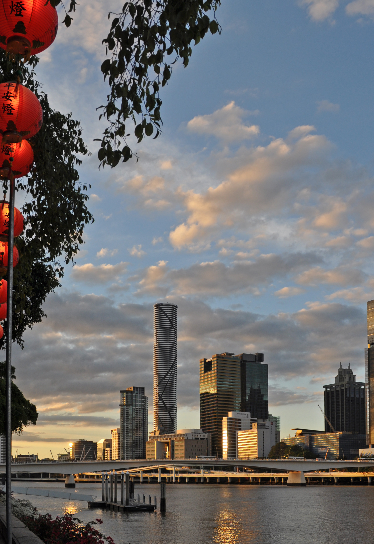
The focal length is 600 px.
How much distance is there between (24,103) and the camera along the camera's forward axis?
8.37 m

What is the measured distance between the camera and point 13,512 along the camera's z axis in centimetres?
2043

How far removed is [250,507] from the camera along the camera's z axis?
74022mm

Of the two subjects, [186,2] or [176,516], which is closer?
[186,2]

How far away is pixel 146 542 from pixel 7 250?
36569mm

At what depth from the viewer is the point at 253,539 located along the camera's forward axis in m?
42.9

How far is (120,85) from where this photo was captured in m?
6.02

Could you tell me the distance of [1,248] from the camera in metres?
11.1

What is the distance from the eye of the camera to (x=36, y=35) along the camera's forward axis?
24.8ft

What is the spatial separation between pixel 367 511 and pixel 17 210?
65.0 meters

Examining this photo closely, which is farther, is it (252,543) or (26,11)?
(252,543)

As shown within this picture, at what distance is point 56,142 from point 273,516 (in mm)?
57340

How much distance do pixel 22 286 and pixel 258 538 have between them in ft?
124

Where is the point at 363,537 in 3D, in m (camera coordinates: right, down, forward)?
(13.14, 19.71, 43.79)

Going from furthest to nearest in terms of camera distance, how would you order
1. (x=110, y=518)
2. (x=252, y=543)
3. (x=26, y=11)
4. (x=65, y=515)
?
(x=110, y=518) → (x=252, y=543) → (x=65, y=515) → (x=26, y=11)

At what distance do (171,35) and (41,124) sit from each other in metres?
3.62

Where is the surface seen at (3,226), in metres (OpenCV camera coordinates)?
(-3.18, -0.78, 10.60)

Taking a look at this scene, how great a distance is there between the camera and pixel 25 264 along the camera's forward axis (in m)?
12.0

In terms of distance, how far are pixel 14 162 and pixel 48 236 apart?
341 centimetres

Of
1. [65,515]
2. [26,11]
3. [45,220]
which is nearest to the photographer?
[26,11]

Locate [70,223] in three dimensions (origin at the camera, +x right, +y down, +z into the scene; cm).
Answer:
(-227, -95, 1192)

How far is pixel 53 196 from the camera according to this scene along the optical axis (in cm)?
1109

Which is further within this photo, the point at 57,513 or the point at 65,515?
the point at 57,513
